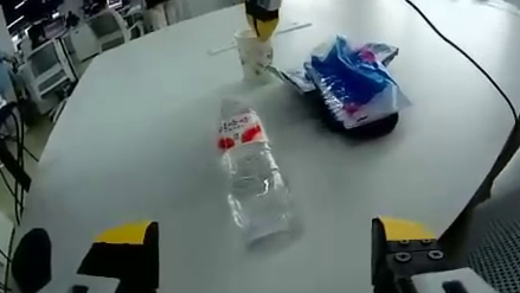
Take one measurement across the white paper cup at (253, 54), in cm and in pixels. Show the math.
True size ≈ 5.4 cm
Edge pixels: (239, 58), (271, 50)
Size in the image = √((271 - 239)² + (58 - 50)²) = 33 px
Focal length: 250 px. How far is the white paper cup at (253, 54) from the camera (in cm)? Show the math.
Depth = focal length · true size / size in the image = 250 · 5.4 / 33 = 40.9 cm
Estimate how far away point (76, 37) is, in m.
3.992
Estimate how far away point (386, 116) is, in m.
0.287
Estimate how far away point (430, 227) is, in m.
0.168
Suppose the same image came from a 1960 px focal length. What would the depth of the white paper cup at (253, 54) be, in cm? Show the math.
Depth = focal length · true size / size in the image = 1960 · 5.4 / 33 = 320.7 cm
